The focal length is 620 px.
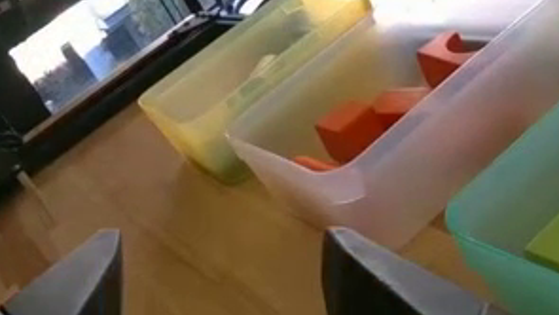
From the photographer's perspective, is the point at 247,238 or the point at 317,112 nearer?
the point at 247,238

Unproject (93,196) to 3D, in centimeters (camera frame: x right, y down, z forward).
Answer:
(-18.4, 3.9, 58.8)

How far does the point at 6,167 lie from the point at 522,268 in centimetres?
62.5

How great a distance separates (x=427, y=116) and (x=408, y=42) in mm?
182

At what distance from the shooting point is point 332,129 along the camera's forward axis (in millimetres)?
418

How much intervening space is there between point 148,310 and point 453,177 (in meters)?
0.205

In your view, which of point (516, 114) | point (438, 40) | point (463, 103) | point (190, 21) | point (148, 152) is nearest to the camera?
point (463, 103)

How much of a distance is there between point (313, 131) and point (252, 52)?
15.8 cm

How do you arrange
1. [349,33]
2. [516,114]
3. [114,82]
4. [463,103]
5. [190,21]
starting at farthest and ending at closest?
[190,21], [114,82], [349,33], [516,114], [463,103]

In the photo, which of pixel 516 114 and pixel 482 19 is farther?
pixel 482 19

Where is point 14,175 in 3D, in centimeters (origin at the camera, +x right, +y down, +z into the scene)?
(-31.9, 2.2, 70.0)

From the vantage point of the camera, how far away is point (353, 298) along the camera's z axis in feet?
0.309

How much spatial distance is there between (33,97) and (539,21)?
36.71 inches

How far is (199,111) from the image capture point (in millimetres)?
572

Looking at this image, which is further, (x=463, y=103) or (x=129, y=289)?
(x=129, y=289)

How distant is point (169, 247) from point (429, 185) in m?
0.198

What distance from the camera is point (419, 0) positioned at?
47.2 centimetres

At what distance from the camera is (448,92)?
1.089ft

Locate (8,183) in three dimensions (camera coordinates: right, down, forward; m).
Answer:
(-0.332, 0.032, 0.710)

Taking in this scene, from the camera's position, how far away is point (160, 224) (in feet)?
1.592

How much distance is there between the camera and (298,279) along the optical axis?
1.192 feet

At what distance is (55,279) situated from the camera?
0.080 m

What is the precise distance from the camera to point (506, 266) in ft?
0.741
